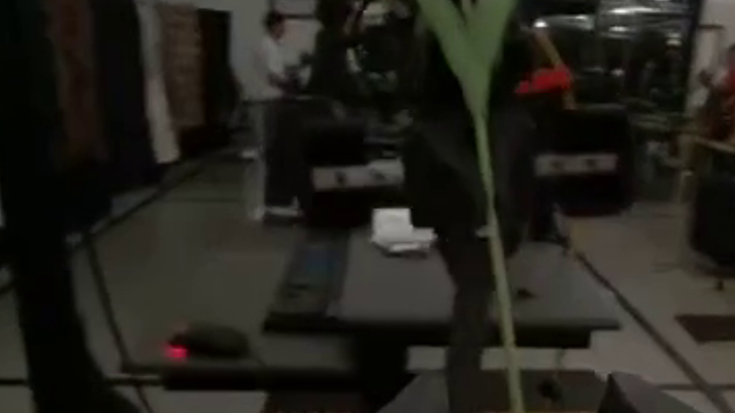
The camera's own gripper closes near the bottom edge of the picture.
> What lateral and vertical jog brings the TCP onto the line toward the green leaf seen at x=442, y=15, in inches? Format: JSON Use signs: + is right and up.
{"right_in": -1.0, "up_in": 2.6}
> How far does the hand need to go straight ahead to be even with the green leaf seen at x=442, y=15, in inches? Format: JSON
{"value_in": 11.5}
